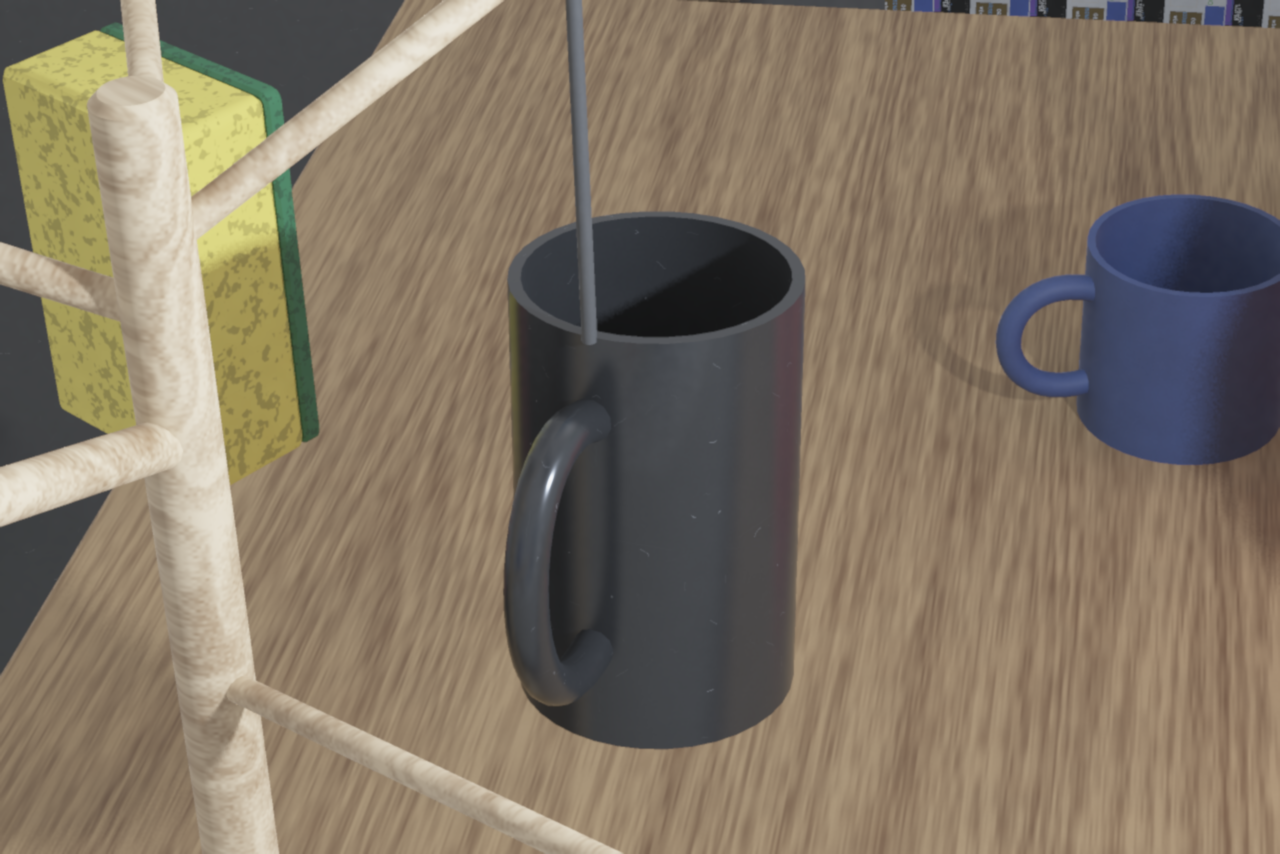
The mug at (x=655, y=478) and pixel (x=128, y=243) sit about 14.1 cm from each other.
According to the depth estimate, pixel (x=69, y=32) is 369.2 cm from the camera.
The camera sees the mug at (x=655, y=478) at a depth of 61.2 cm.
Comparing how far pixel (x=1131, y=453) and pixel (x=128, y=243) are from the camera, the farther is pixel (x=1131, y=453).
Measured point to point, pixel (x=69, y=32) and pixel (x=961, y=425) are 279.5 cm apart.
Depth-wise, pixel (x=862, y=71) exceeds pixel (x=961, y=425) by 27.2 cm.
